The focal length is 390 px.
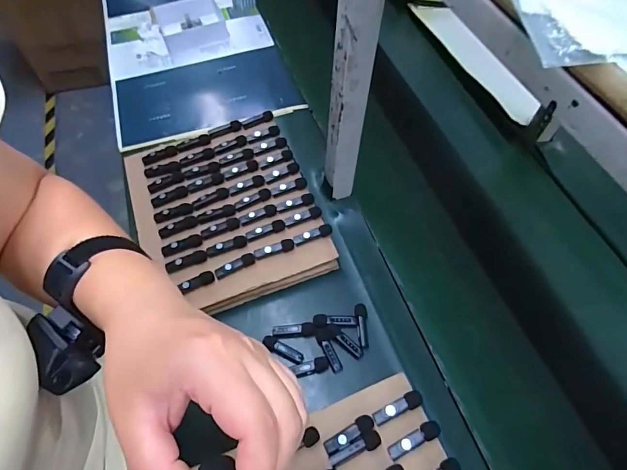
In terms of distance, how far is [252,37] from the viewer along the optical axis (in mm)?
990

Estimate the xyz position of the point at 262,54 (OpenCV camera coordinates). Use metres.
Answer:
(-0.127, -0.448, 0.961)

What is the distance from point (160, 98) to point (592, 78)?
2.835 feet

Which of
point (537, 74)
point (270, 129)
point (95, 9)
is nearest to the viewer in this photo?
point (537, 74)

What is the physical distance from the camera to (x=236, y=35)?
1011mm

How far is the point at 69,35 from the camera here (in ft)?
5.79

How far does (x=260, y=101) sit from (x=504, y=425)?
750 mm

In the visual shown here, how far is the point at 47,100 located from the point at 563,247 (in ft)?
7.44

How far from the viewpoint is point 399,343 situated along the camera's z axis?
609 millimetres

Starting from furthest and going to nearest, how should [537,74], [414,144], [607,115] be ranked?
[414,144]
[537,74]
[607,115]

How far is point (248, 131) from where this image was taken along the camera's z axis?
2.455 feet

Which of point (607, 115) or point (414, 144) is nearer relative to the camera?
point (607, 115)

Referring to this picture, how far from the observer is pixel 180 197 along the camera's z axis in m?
0.69

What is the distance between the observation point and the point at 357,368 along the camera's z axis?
1.908ft

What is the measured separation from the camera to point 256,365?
0.624 feet

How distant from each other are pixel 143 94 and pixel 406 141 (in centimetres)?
61.7

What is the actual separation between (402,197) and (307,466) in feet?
1.52

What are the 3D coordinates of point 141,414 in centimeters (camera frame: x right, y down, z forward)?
(-7.9, 8.3, 17.9)

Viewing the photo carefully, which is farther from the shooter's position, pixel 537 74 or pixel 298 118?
pixel 298 118

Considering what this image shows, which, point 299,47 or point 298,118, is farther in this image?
point 299,47

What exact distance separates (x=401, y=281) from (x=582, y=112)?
433mm

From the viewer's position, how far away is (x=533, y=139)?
31.26 inches

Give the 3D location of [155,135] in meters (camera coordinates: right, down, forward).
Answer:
(-0.341, -0.215, 0.838)
